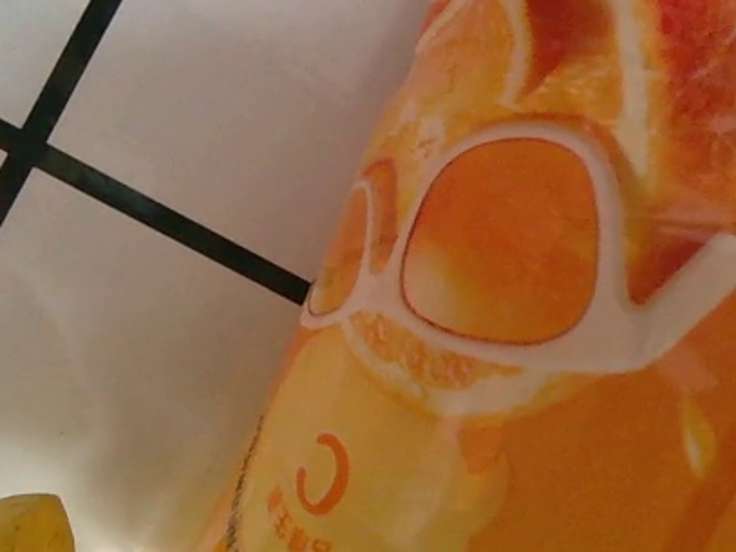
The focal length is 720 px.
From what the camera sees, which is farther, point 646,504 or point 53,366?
point 53,366

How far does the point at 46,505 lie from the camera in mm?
89

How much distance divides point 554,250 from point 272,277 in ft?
0.21

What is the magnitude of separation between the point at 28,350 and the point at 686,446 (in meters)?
0.10

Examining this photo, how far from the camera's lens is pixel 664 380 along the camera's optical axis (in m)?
0.06

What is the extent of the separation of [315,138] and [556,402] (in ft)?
0.23

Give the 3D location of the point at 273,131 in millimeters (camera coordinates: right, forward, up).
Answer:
(-15, 112, 23)

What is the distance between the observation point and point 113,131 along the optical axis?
0.356ft

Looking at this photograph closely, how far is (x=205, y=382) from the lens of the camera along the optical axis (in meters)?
0.12

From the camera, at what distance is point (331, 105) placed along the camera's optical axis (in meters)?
0.11

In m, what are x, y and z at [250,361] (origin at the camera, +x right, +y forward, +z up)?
(-0.019, 0.116, -0.014)

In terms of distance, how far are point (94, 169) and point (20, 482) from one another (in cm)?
5.0

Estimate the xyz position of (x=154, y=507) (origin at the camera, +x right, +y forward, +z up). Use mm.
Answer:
(-34, 116, -37)

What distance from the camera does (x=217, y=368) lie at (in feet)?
0.38

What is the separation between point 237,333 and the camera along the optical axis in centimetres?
11.5

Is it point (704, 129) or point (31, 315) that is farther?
point (31, 315)

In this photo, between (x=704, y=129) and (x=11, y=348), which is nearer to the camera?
(x=704, y=129)

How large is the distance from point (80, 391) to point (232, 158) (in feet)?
0.14

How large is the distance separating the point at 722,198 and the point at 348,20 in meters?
0.07

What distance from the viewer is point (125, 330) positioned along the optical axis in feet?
0.37

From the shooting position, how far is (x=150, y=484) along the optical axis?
11.6 cm
